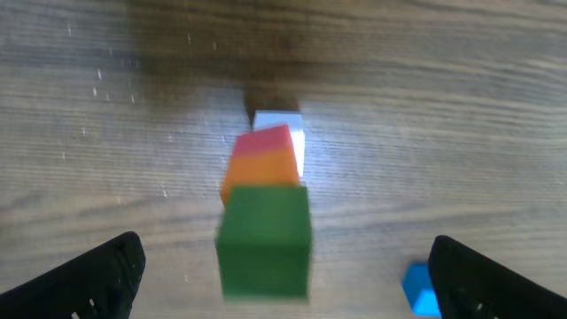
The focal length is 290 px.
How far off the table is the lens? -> It's 16.0 cm up.
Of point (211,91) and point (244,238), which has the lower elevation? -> It's point (211,91).
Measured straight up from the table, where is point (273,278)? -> It's 10.4 cm up.
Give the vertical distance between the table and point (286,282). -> It's 10.5 cm up.
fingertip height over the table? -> The drop is 8.7 cm.
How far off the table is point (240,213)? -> It's 9.2 cm up.
